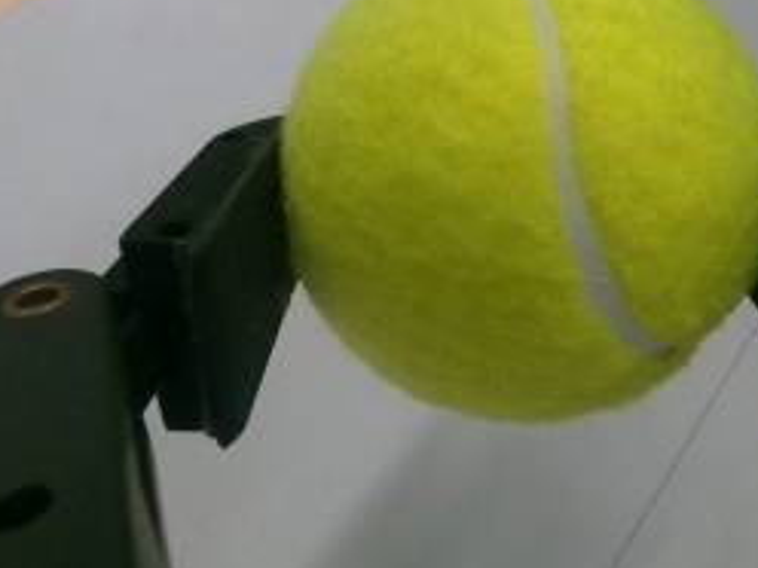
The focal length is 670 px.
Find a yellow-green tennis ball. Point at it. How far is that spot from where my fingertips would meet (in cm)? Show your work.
Where the fingertips would meet: pixel (502, 191), depth ≈ 10.8 cm
Yellow-green tennis ball: pixel (530, 157), depth ≈ 5.8 cm
Ahead = object depth - fingertip depth = 5.8 - 10.8 = -5.0 cm
Right of the fingertips ≈ 0.0 cm
Down from the fingertips ≈ -0.1 cm
Straight-line distance = √(ahead² + right² + down²) = √((-5.0)² + 0.0² + (-0.1)²) = 5.0 cm
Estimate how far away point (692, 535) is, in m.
0.179
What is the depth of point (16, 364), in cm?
6.0
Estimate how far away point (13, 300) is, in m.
0.070
